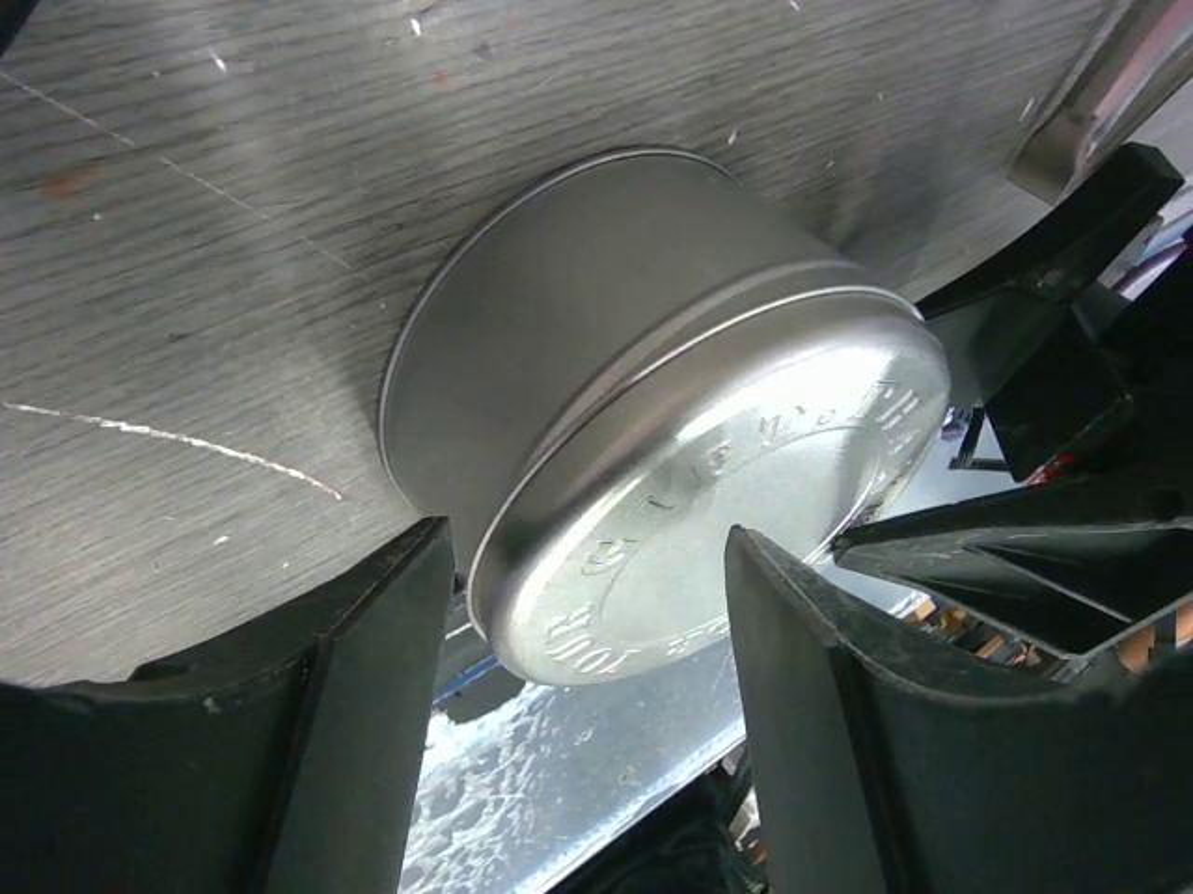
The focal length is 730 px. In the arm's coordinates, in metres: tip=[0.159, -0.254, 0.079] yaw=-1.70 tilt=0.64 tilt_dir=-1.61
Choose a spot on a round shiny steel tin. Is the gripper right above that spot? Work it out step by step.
Round shiny steel tin: pixel (640, 367)
Going straight down, the gripper lands at: (585, 533)
Error right in the picture ≈ 0.018 m
Error up in the picture ≈ 0.030 m
Picture right, in the arm's axes = (cos(yaw), sin(yaw)) = (cos(-1.70), sin(-1.70)) = (-0.129, -0.992)
Picture up, in the arm's axes = (-sin(yaw), cos(yaw)) = (0.992, -0.129)
Move = error right × picture right + error up × picture up = 0.018 × (-0.129, -0.992) + 0.030 × (0.992, -0.129) = (0.027, -0.022) m
Goal = tip + move = (0.159, -0.254) + (0.027, -0.022) = (0.186, -0.276) m
Length of the move = √(0.027² + (-0.022)²) = 0.035 m
Lined up (within 0.02 m)? 0.035 ≥ 0.02, so no
